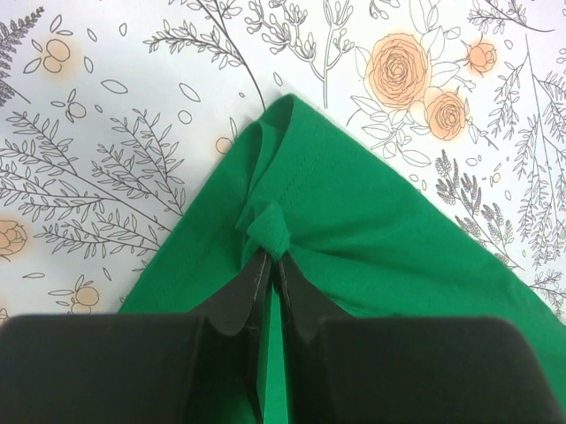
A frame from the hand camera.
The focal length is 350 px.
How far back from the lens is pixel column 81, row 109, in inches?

The depth is 5.8 inches.

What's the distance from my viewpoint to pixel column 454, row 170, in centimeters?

It's about 20.8 centimeters away.

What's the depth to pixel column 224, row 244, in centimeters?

Depth: 17.7 centimeters.

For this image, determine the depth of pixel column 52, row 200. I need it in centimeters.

It's about 15.2 centimeters away.

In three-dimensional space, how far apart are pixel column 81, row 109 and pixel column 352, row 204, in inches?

approx 5.4 inches

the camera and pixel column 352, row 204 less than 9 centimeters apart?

no

